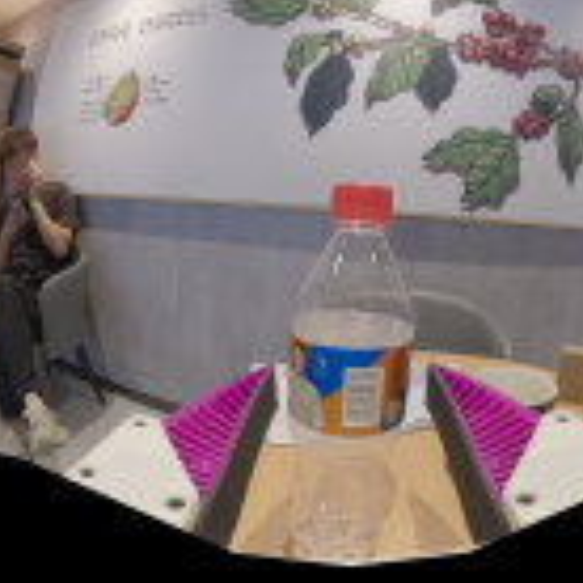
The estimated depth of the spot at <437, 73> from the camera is 1115 mm.
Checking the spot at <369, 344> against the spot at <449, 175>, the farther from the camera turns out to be the spot at <449, 175>.
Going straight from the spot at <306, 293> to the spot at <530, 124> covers 1385 mm.
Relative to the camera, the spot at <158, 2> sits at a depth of 1310 mm.
